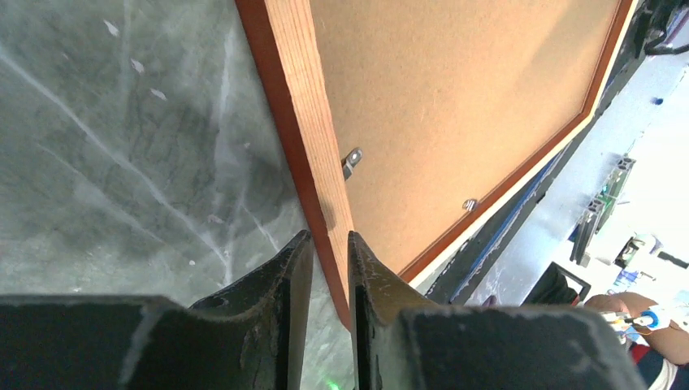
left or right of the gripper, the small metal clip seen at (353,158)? Right
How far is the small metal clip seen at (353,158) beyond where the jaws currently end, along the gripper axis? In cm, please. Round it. Approximately 3 centimeters
